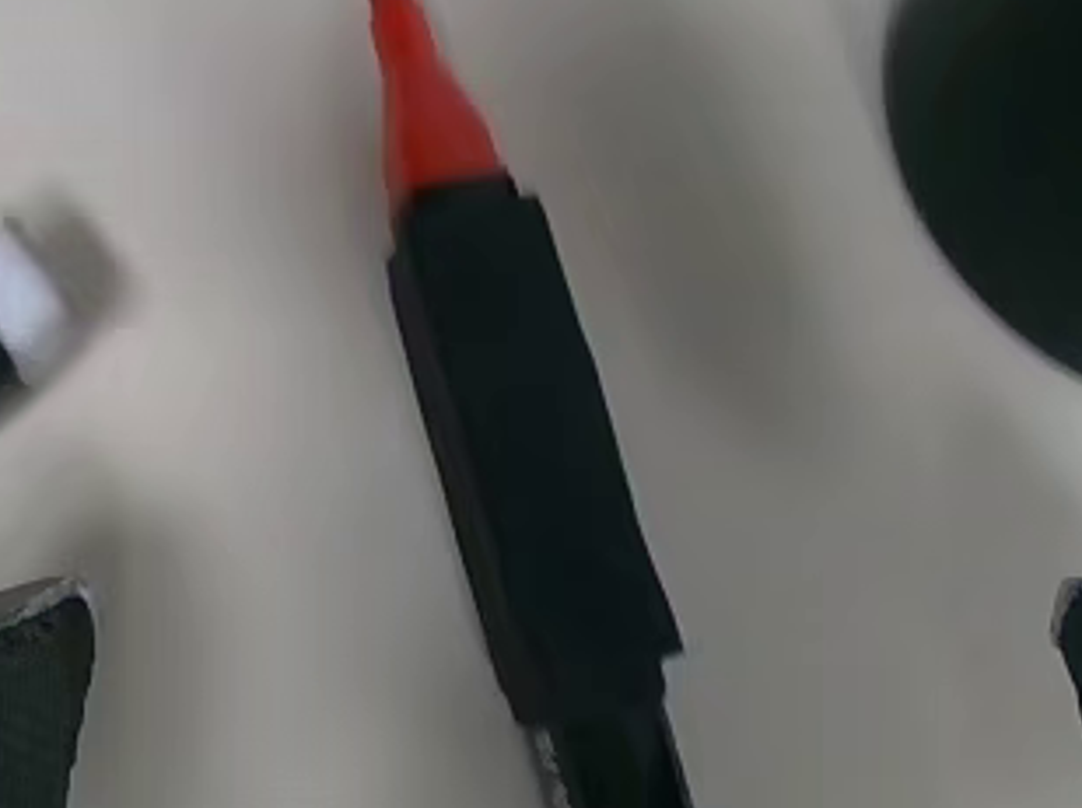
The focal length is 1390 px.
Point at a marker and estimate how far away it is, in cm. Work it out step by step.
Pixel: (579, 627)
Endpoints: (491, 658), (665, 607)
Size in pixels = √((665 - 491)² + (658 - 607)²) = 181 px
Physical size ≈ 1.5 cm
Depth = focal length · physical size / size in pixels = 1390 · 1.5 / 181 = 11.5 cm
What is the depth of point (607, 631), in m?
0.110
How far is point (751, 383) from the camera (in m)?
0.132
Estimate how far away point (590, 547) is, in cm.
11.1
